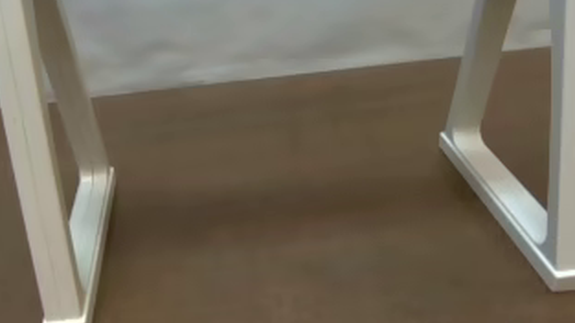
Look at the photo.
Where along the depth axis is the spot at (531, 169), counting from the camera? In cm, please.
46.6 centimetres
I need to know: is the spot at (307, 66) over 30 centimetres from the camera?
Yep
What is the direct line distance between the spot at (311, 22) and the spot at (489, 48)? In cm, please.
22.9 centimetres
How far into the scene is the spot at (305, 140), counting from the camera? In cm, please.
51.4 centimetres
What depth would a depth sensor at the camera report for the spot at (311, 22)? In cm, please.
61.1 centimetres
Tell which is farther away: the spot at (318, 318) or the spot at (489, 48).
The spot at (489, 48)
